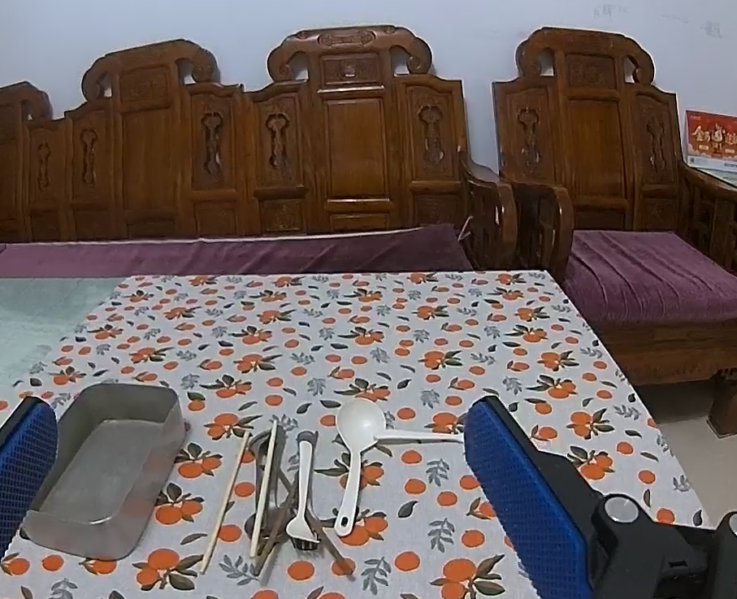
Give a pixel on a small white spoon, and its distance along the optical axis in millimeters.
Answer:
(304, 488), 442 millimeters

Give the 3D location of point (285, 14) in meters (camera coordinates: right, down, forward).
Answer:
(-0.235, -0.928, 1.429)

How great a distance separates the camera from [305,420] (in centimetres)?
56.1

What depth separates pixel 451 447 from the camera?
1.690 ft

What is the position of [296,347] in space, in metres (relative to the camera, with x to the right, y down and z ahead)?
(-0.102, 0.069, 0.709)

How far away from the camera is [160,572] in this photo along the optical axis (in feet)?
1.157

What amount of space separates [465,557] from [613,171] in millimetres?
1478

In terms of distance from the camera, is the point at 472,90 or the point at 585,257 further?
the point at 472,90

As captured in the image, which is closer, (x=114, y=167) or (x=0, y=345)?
(x=0, y=345)

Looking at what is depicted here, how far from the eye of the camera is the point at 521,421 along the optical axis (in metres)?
0.550

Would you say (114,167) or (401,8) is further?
(114,167)

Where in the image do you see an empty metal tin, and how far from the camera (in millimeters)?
[111,468], 458 millimeters

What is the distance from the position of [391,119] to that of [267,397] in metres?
1.148

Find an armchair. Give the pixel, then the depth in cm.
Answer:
(631, 204), 150.4 cm

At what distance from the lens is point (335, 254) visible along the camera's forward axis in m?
1.377

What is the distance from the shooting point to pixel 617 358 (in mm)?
1036

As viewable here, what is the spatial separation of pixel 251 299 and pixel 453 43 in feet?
3.705

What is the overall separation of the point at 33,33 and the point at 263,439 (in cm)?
188.3

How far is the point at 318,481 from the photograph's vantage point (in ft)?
1.548

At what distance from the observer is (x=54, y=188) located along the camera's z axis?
1567mm
